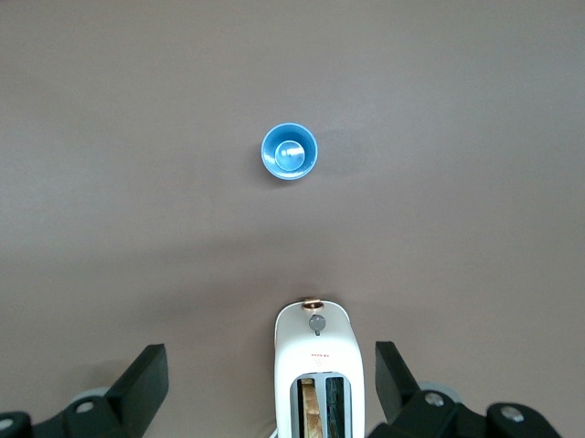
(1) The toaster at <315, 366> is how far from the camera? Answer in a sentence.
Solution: It's 50.2 centimeters away.
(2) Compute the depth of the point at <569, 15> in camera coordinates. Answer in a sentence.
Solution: Its depth is about 58.4 centimeters.
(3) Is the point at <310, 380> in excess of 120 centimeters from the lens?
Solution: no
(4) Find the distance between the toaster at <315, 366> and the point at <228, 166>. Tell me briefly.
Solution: Estimated: 35.8 centimeters.
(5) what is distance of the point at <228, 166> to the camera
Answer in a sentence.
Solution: It's about 62.3 centimeters away.
